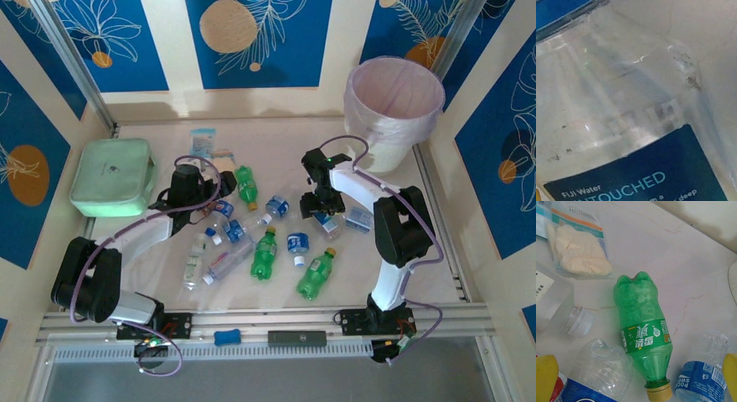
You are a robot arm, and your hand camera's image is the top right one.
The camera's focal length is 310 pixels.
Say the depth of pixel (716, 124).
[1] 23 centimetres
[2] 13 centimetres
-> 2
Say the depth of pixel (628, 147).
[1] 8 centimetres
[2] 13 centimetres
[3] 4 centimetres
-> 1
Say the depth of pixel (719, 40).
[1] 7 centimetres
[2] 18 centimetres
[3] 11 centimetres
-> 3
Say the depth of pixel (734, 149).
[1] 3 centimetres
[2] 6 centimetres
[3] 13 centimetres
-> 3
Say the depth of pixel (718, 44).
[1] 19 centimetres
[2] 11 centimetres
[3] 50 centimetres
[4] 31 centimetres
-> 2
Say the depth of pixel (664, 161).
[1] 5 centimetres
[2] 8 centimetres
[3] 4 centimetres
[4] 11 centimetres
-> 2
